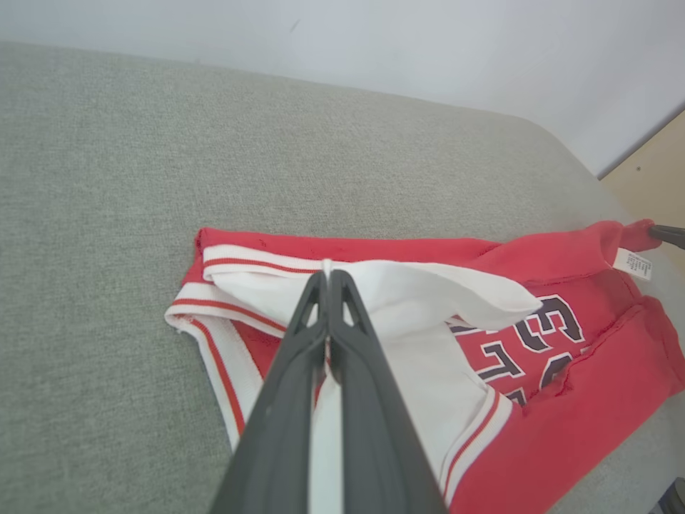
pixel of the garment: (580,428)
